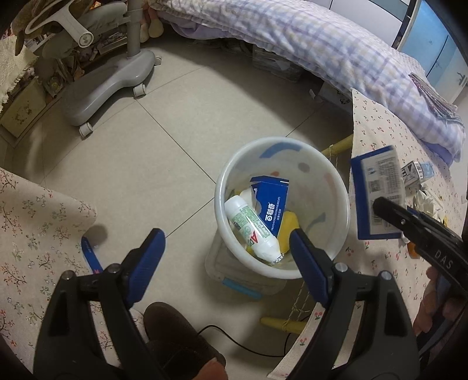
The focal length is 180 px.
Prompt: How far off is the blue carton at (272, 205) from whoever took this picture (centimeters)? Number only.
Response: 26.9

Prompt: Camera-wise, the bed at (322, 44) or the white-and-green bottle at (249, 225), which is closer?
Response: white-and-green bottle

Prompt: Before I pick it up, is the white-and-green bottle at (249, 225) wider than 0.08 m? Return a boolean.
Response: False

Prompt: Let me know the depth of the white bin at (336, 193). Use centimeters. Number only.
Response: 22.5

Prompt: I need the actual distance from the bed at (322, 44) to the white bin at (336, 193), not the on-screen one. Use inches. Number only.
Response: 19.2

